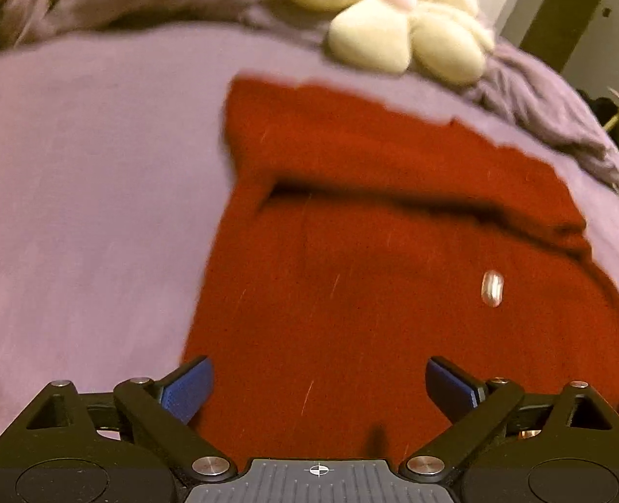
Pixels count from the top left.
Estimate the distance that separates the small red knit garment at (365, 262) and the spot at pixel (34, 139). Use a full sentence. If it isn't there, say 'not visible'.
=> The segment joining the small red knit garment at (365, 262) and the spot at pixel (34, 139) has a length of 33.5 cm.
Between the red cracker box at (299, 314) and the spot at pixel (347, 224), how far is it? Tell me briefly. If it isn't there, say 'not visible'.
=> not visible
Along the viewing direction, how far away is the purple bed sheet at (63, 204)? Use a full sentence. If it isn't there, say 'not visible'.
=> The camera sees the purple bed sheet at (63, 204) at a depth of 23.6 cm.
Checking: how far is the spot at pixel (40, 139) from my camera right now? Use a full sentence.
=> From where the picture was taken, the spot at pixel (40, 139) is about 27.8 cm away.
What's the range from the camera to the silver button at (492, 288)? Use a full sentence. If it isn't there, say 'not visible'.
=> The camera's distance to the silver button at (492, 288) comes out to 26.1 cm.
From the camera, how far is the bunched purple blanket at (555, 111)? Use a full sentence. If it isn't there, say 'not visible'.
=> From where the picture was taken, the bunched purple blanket at (555, 111) is about 58.0 cm away.
